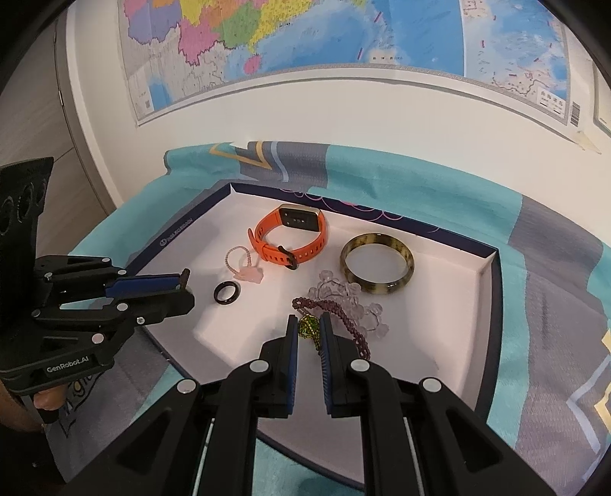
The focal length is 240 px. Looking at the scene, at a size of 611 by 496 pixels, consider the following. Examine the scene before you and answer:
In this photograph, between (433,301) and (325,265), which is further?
(325,265)

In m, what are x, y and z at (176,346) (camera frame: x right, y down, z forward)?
(-0.102, 0.065, 0.157)

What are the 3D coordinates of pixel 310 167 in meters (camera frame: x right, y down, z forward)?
(0.005, -0.134, 0.306)

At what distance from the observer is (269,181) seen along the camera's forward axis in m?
0.357

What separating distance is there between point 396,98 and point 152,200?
0.426m

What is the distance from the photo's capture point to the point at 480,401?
0.086 m

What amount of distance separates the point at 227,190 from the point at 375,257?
0.639ft

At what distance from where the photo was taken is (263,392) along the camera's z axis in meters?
0.071

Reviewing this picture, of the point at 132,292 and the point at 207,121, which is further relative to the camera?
the point at 207,121

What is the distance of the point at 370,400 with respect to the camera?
0.202 feet

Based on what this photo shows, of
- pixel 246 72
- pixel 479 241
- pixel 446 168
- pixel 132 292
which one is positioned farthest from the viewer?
pixel 246 72

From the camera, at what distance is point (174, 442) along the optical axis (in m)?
0.041

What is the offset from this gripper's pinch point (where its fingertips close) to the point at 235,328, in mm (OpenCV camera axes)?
(-54, 11, 35)

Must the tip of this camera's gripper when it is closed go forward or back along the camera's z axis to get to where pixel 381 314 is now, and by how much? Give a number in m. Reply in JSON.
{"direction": "forward", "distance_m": 0.027}

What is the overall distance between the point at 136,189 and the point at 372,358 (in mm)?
1085

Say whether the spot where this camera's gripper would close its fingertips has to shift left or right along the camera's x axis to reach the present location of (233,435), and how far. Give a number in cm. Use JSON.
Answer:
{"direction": "left", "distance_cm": 2.1}

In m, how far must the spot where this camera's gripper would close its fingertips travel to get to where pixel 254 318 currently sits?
0.057

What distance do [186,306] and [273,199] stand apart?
15.7 centimetres

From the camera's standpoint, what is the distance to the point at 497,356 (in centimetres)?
9.3

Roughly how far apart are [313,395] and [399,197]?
0.236 metres

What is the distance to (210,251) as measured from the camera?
227 millimetres

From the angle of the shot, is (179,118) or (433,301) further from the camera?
(179,118)

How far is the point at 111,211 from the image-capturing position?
1.011 meters

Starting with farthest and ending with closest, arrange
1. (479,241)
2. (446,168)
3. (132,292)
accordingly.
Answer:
(446,168) > (479,241) > (132,292)

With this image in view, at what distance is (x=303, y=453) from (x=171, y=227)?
0.239 meters

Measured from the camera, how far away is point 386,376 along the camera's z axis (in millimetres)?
72

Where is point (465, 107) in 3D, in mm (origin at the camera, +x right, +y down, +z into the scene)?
(170, -168, 164)
